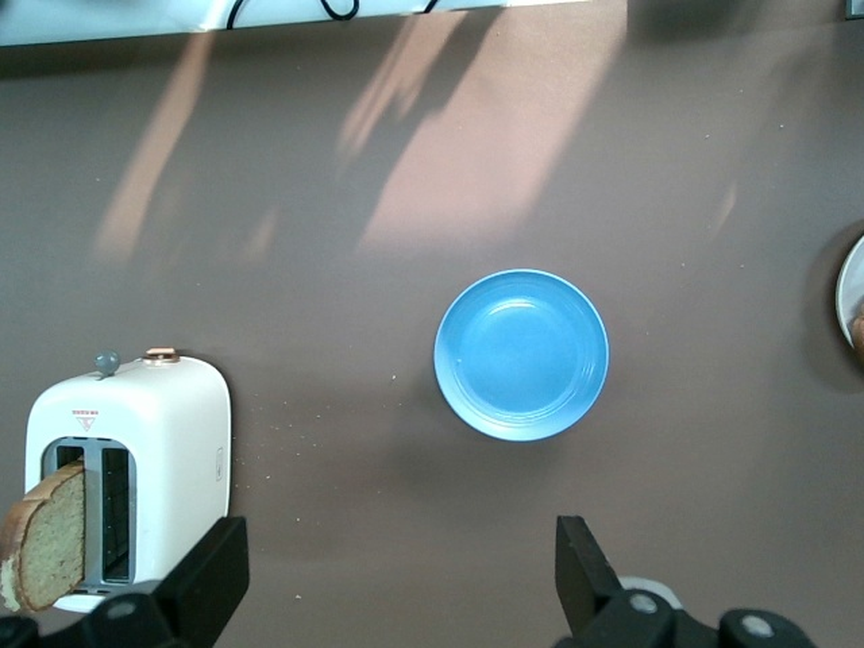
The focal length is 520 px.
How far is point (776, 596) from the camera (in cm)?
64.0
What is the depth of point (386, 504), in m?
0.64
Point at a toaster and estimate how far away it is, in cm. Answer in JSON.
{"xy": [149, 446], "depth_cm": 47.3}
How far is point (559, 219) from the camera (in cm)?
61.1
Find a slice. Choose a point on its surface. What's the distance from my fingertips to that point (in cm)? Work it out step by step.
Where the fingertips would meet: at (403, 527), depth ≈ 16.4 cm
Slice: at (47, 532), depth ≈ 43.9 cm
Ahead = object depth - fingertip depth = 43.9 - 16.4 = 27.5 cm
Right of the fingertips ≈ -31.8 cm
Down from the fingertips ≈ 11.0 cm
Total distance = sqrt(ahead^2 + right^2 + down^2) = sqrt(27.5^2 + (-31.8)^2 + 11.0^2) = 43.5 cm
